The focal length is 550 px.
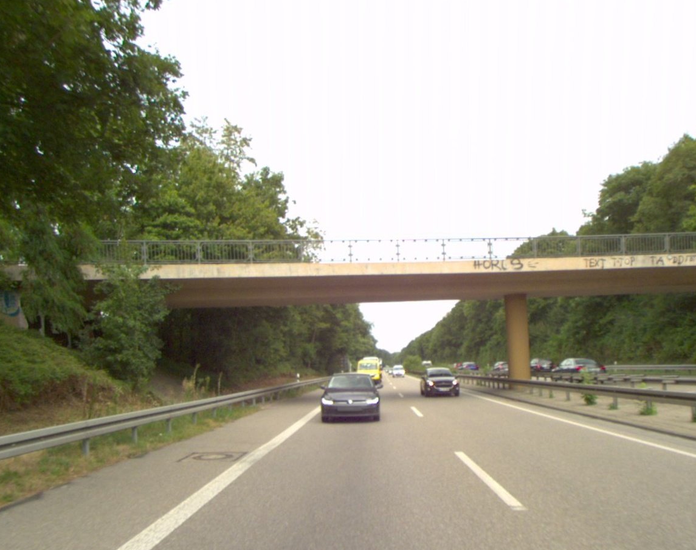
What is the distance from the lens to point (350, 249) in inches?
960

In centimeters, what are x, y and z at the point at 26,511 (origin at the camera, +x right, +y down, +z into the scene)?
(-396, 290, 656)

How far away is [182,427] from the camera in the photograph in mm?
14817

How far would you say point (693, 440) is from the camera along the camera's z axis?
31.1ft

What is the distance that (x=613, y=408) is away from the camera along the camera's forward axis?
48.0 ft

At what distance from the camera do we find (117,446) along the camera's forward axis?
11133 millimetres

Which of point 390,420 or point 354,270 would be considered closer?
point 390,420

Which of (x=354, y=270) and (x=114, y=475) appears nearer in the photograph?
(x=114, y=475)

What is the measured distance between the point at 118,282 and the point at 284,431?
9165 millimetres

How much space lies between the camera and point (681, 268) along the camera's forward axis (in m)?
26.8

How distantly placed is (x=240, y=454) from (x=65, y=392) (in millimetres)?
8235

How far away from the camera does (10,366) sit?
1453 centimetres

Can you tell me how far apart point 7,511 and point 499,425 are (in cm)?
972

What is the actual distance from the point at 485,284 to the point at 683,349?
2593 centimetres

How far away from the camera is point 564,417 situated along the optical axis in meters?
13.7

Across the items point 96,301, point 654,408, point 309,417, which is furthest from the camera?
point 96,301

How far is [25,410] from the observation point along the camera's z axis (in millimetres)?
14122

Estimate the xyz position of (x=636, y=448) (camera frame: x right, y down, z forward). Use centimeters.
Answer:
(490, 290, 879)

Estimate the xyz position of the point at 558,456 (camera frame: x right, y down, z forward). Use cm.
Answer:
(337, 286, 829)

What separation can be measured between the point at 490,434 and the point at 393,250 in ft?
46.5

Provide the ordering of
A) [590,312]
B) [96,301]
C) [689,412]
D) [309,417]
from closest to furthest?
[689,412]
[309,417]
[96,301]
[590,312]

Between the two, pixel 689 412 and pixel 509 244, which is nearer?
pixel 689 412

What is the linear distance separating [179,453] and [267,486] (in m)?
4.03
